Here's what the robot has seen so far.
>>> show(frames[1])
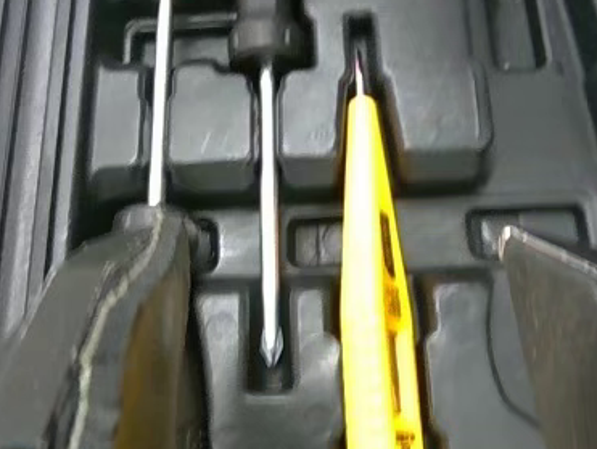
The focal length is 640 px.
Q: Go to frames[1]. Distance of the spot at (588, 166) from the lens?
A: Estimated at 14.4 cm.
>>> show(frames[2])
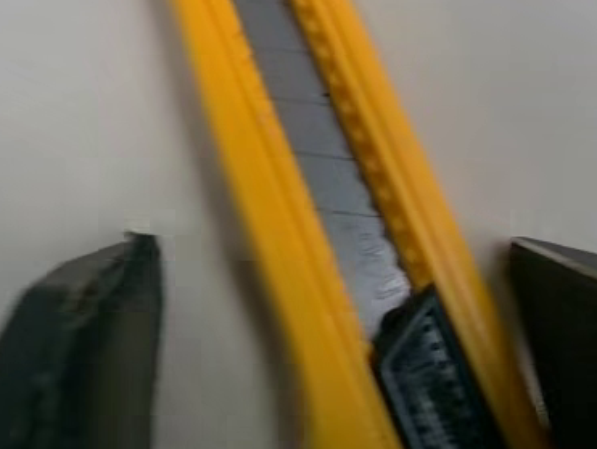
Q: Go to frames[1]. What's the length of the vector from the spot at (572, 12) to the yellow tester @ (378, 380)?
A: Approximately 10.4 cm.
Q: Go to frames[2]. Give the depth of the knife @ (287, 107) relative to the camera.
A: The camera is 10.6 cm from the knife @ (287, 107).
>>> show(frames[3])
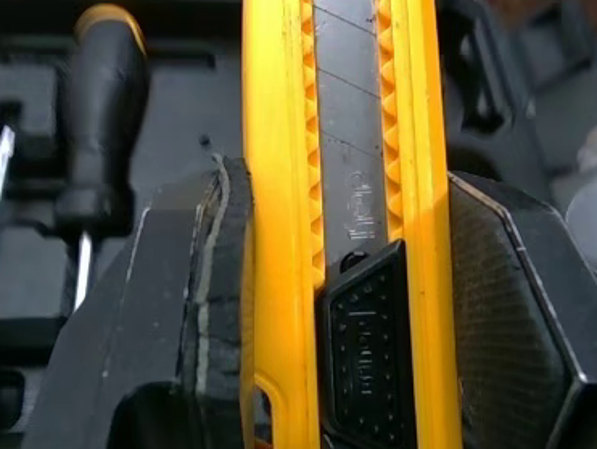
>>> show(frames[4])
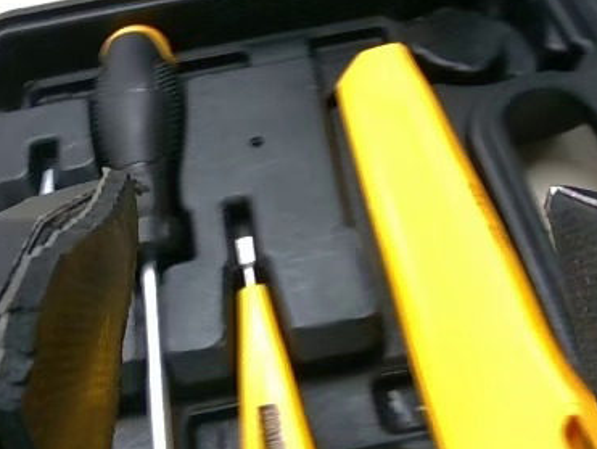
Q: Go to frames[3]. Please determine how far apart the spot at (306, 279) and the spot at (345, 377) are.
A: Estimated: 1.4 cm.
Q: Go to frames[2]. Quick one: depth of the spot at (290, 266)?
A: The depth is 9.4 cm.
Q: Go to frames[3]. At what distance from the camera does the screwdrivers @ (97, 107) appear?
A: Close to 18.2 cm.
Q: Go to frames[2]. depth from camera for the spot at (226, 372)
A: The depth is 10.3 cm.
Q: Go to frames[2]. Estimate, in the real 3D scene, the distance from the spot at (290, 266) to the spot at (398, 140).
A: About 2.6 cm, straight-line.
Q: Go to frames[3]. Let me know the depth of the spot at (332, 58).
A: I'd say 9.4 cm.
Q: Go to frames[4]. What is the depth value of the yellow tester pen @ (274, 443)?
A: Looks like 13.4 cm.
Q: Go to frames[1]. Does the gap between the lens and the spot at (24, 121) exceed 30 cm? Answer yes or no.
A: no
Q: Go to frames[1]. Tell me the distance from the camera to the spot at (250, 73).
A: I'd estimate 15.3 cm.
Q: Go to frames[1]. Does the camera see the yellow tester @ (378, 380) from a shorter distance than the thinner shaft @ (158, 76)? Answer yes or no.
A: yes
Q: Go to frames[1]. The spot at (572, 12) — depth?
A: Its depth is about 15.5 cm.
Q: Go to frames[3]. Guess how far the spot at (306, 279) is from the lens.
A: 8.6 cm from the camera.
